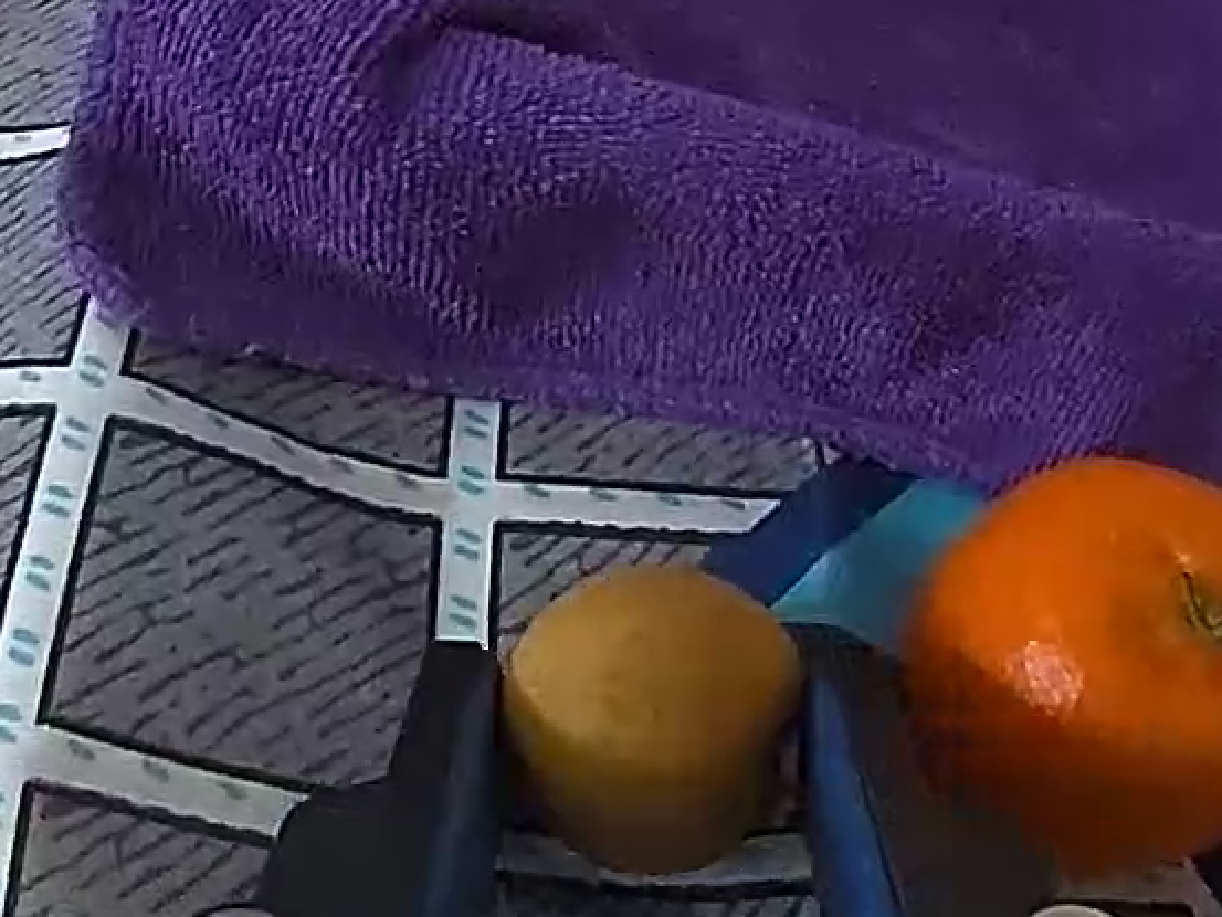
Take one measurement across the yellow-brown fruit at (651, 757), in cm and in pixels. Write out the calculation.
Actual size ≈ 2.7 cm
Opposite edges: (651, 564), (651, 873)
Size in the image = 873 - 564 = 309 px
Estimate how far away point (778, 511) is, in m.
0.150
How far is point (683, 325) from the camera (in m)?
0.146
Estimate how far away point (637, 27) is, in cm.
19.2
